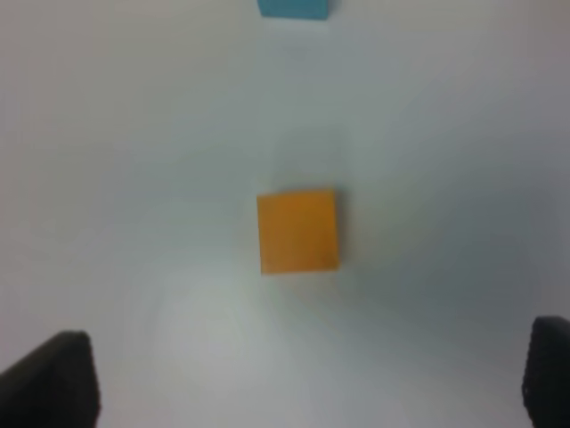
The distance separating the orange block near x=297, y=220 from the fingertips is 0.159m.
